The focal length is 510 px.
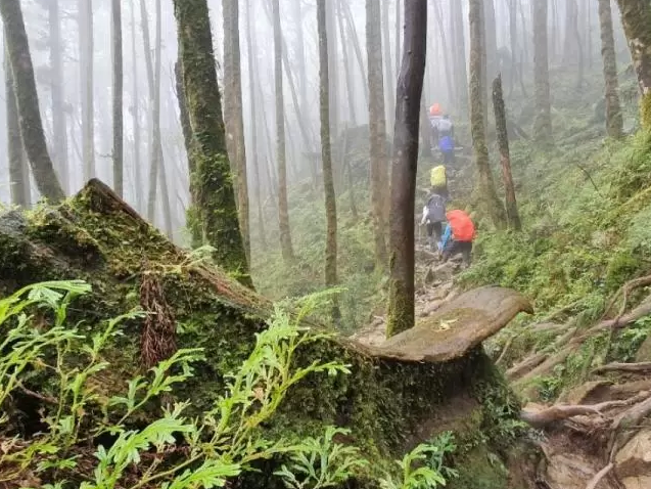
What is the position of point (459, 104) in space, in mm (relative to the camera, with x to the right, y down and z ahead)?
(6969, -7145, 27178)

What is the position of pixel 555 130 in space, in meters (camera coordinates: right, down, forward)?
(8.09, -3.94, 18.31)

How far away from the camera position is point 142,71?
50.0m

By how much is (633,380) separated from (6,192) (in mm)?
60074

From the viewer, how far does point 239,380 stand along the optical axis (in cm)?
146

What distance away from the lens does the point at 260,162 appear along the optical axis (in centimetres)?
3523

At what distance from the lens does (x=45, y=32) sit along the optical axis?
38.8 metres

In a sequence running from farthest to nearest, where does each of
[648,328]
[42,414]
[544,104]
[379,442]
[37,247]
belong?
1. [544,104]
2. [648,328]
3. [379,442]
4. [37,247]
5. [42,414]

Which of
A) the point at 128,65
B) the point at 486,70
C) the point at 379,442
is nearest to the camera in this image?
the point at 379,442

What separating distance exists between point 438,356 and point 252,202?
1091 inches

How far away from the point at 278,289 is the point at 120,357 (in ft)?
40.1

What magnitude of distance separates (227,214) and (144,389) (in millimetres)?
3701

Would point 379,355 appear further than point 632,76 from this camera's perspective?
No

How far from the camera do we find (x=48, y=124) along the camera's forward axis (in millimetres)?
43773

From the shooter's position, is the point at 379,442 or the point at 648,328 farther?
the point at 648,328

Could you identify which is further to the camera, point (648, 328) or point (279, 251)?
point (279, 251)

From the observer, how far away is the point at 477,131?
10.3 metres

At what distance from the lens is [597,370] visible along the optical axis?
4291 mm

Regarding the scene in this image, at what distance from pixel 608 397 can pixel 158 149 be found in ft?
55.8

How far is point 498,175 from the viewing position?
50.0 ft

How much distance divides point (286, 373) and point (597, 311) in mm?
4627

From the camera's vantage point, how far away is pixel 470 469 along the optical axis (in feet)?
8.75

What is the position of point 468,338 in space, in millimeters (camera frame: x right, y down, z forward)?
(852, 563, 3009)
